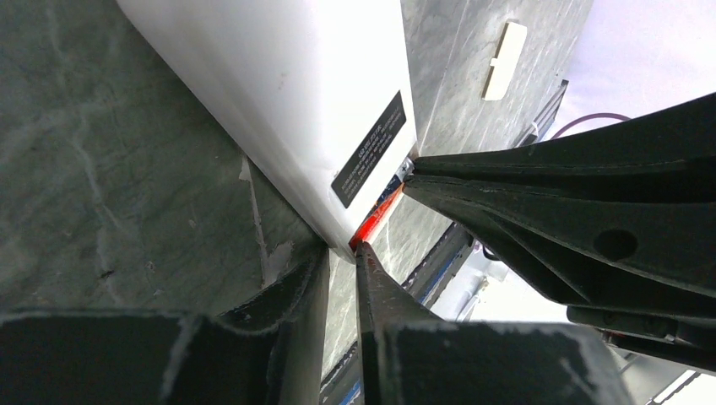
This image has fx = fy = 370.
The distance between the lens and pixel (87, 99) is 0.06 m.
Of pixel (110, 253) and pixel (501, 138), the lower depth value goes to pixel (110, 253).
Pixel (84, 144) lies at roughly 0.06 m from the camera.
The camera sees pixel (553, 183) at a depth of 0.11 m.
